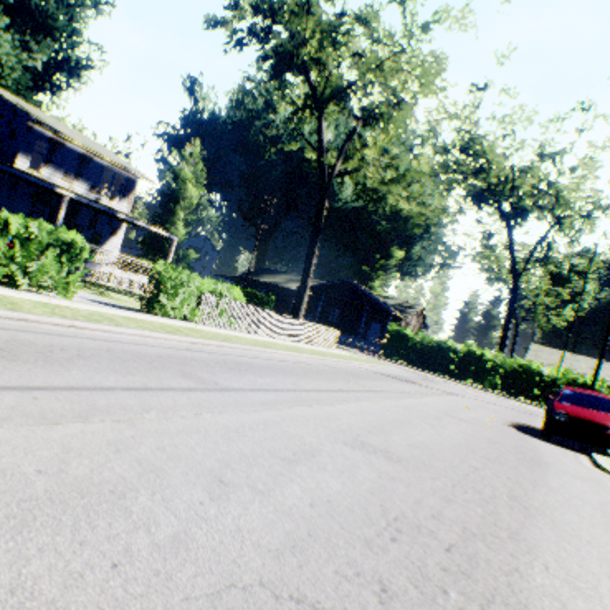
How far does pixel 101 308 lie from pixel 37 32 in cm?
4342

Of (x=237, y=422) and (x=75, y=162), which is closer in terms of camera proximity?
(x=237, y=422)

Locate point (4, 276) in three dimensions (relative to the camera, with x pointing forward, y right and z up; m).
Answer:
(11.58, -7.17, 0.66)

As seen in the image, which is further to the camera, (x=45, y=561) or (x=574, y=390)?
(x=574, y=390)

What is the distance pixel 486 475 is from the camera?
295 inches

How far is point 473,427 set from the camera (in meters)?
13.3

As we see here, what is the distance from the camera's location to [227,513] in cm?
330

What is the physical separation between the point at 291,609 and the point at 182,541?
2.16 ft

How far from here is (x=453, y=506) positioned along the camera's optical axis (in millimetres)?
5313

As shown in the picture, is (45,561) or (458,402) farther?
(458,402)

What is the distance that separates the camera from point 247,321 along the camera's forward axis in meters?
22.1

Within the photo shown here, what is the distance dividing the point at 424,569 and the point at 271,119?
78440mm

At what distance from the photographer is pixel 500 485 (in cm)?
711

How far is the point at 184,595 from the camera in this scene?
226 centimetres

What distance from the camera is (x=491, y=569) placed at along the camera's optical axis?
154 inches

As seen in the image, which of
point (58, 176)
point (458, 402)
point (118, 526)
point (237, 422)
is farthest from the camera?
point (58, 176)

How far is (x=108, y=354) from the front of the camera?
25.0 ft

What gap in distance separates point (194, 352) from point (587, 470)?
822 centimetres

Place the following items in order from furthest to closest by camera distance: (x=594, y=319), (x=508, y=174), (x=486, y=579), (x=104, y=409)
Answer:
1. (x=594, y=319)
2. (x=508, y=174)
3. (x=104, y=409)
4. (x=486, y=579)

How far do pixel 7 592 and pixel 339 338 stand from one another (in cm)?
5476

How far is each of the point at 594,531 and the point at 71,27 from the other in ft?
179

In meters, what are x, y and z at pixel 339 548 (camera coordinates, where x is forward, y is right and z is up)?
(3.38, 0.19, -1.52)

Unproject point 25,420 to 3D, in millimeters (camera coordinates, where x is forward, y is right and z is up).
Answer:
(3697, -2113, -875)
